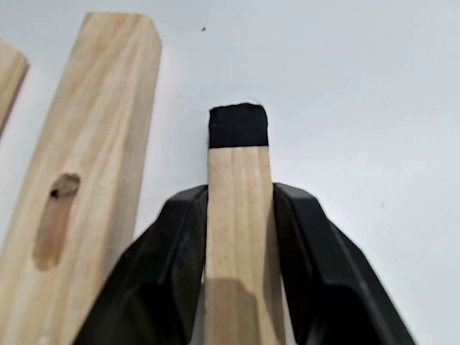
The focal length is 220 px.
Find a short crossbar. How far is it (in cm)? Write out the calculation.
Position in the image: (237, 165)
Edge pixels: (207, 224), (274, 224)
Apparent size = 274 - 207 = 67 px
True size ≈ 2.7 cm
Depth = focal length * true size / apparent size = 220 * 2.7 / 67 = 8.9 cm
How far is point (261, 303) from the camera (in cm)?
7.7
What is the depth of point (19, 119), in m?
0.132
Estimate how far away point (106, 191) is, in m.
0.091
